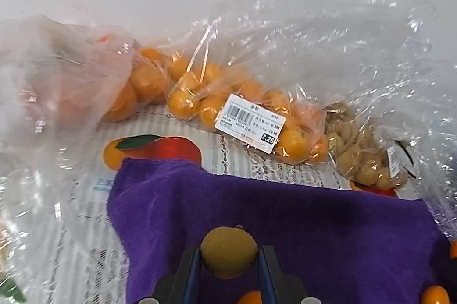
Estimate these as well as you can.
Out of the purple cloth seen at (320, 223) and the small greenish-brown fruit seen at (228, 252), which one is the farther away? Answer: The purple cloth
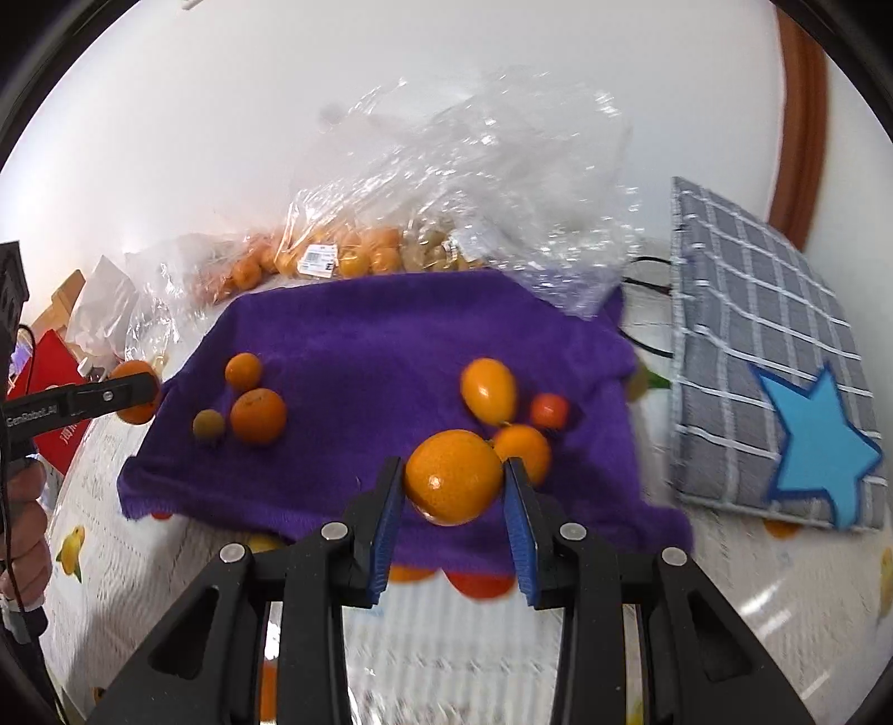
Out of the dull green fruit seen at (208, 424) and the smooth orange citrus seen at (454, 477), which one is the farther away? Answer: The dull green fruit
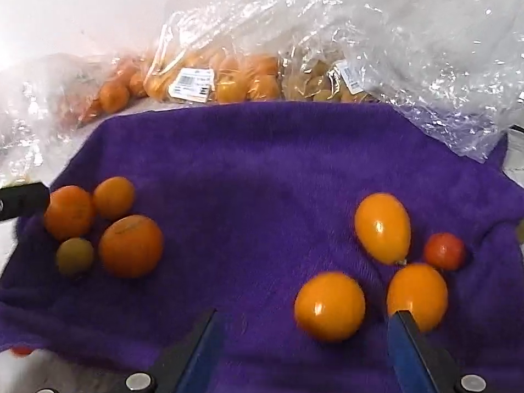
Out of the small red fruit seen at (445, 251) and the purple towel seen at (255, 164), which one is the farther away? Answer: The purple towel
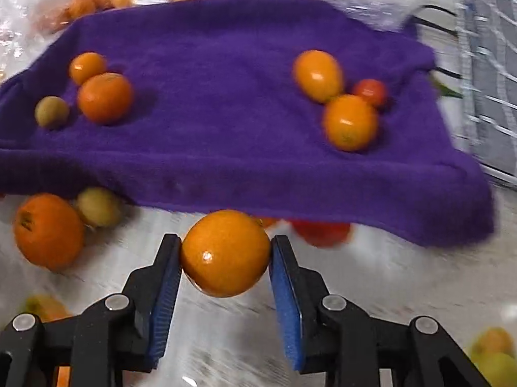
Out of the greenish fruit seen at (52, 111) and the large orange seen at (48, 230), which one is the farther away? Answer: The greenish fruit
